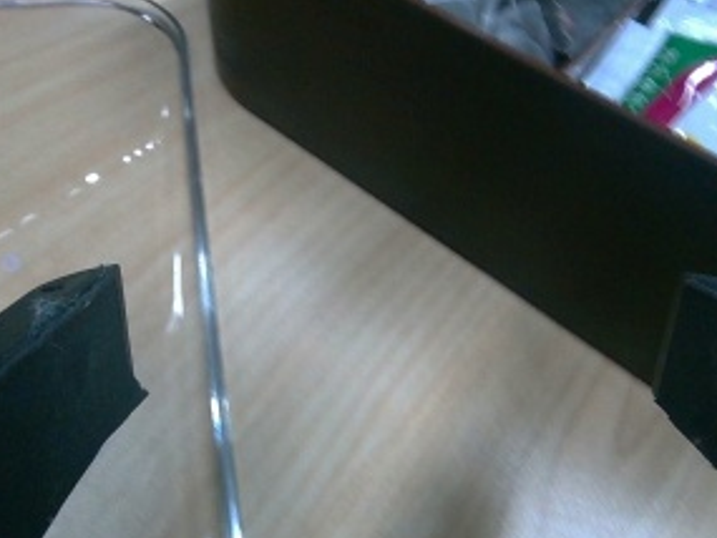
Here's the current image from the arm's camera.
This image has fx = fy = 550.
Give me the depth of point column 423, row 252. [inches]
Approximately 6.2 inches
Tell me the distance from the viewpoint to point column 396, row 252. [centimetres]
Approximately 15.7 centimetres
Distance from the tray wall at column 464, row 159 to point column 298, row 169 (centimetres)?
Approximately 5.8 centimetres
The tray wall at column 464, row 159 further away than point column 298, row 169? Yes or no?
No
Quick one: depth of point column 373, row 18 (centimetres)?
Approximately 12.6 centimetres
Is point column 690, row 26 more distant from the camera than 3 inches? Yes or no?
Yes
